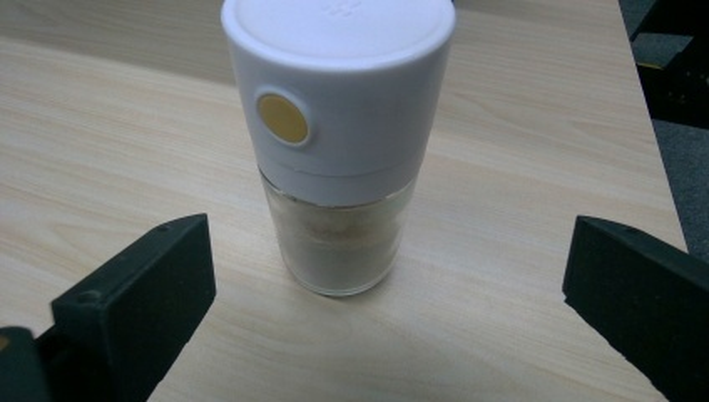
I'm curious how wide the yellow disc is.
1.7 cm
